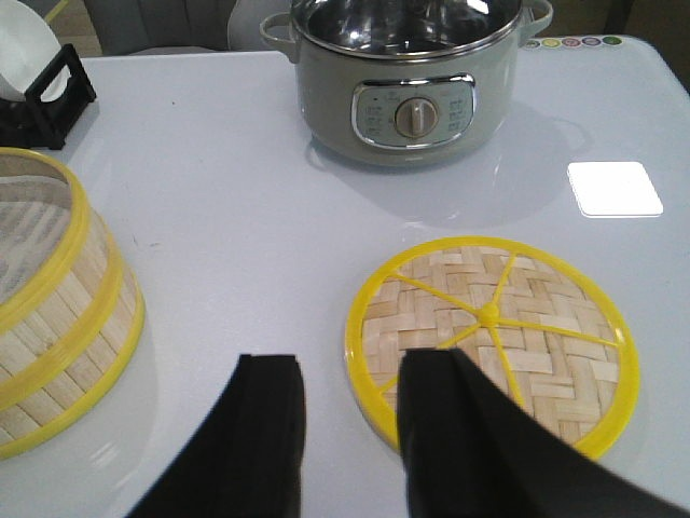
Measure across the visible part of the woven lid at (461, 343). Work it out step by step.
True size ≈ 22.1 cm
Edges: (345, 338), (637, 352)
Size in the image = √((637 − 345)² + (352 − 338)²) = 292 px
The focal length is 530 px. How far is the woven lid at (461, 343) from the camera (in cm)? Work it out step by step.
Distance = focal length × true size / size in the image = 530 × 22.1 / 292 = 40.1 cm
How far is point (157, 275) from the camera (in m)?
0.508
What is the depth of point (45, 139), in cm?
64.8
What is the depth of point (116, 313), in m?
0.423
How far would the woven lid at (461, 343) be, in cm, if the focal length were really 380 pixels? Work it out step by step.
Distance = focal length × true size / size in the image = 380 × 22.1 / 292 = 28.8 cm
